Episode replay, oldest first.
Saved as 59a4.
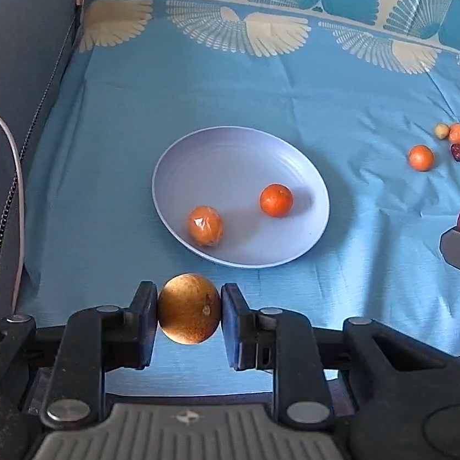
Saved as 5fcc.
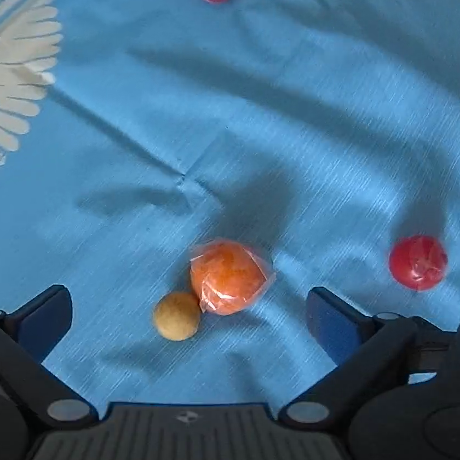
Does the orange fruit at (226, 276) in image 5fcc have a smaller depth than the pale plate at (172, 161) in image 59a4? yes
